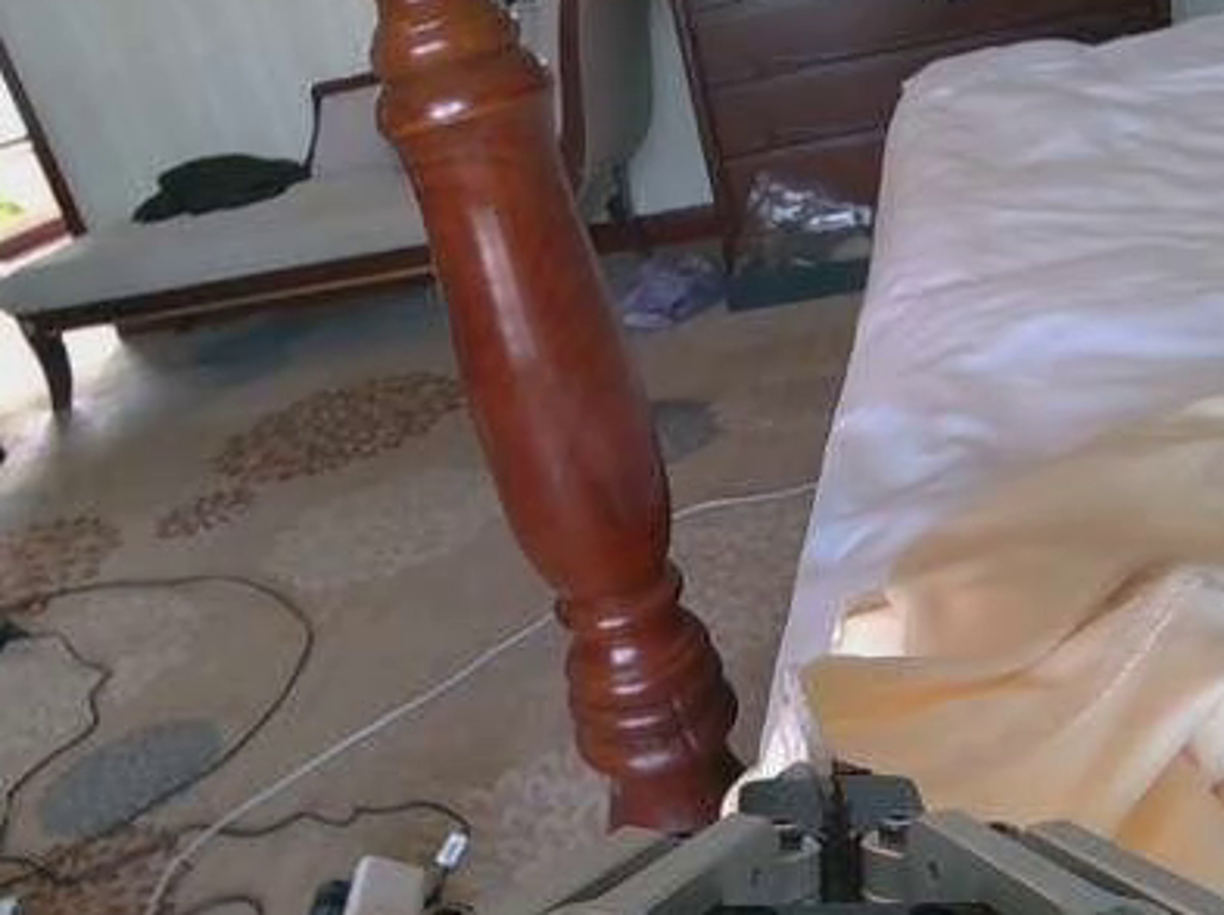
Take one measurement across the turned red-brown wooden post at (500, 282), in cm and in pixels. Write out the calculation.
Real size ~ 7.8 cm
Opposite edges: (447, 300), (589, 254)
Size in pixels = sqrt((589 - 447)**2 + (300 - 254)**2) = 149 px
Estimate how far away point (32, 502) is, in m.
2.79
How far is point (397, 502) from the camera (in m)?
2.35
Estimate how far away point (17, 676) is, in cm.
201.4
